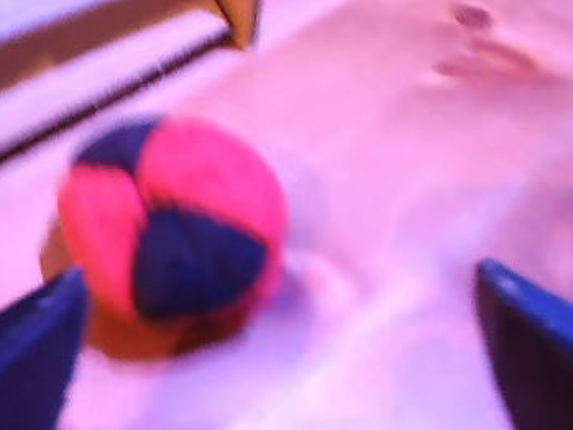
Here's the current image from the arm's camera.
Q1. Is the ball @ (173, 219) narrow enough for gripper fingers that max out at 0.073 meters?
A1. Yes.

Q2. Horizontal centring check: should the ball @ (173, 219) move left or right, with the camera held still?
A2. Right.

